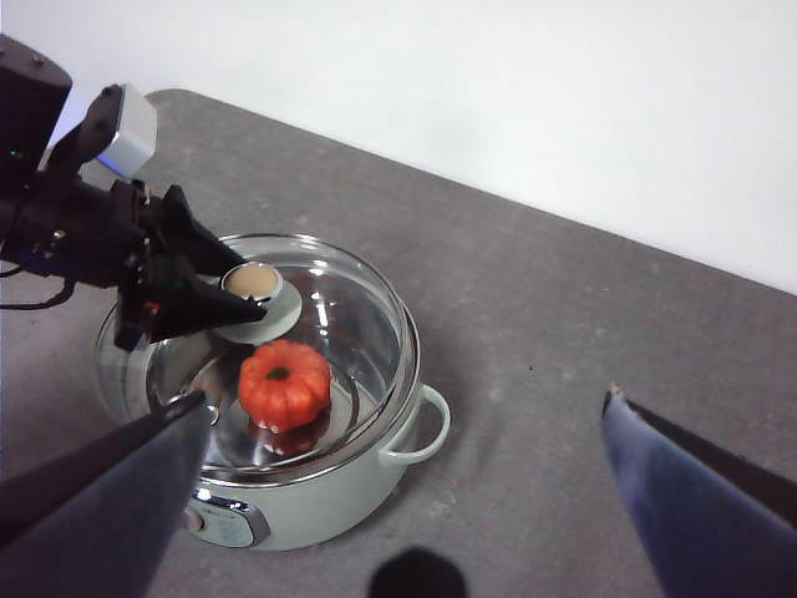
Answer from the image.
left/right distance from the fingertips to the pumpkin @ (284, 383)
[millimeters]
103 millimeters left
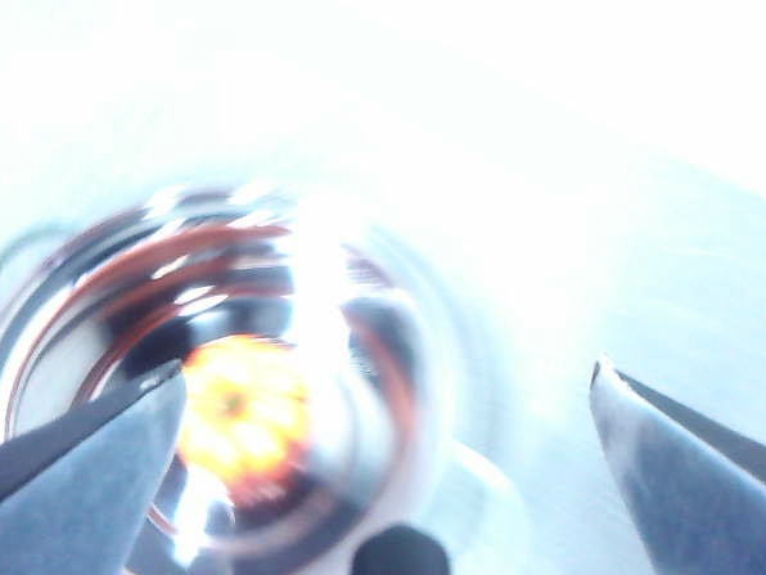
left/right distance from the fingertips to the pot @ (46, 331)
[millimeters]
178 millimeters left
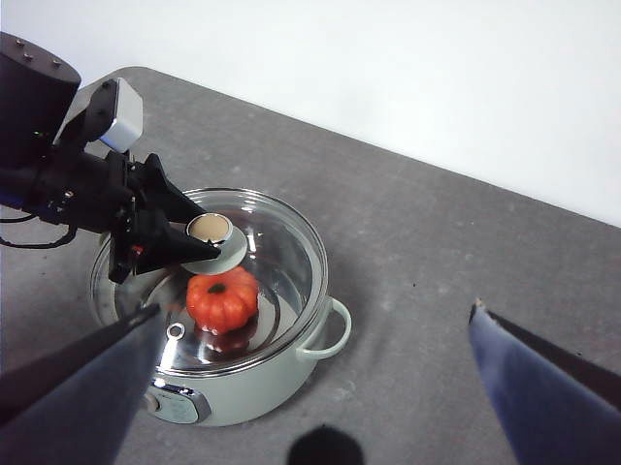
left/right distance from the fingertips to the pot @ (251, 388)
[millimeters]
62 millimeters left
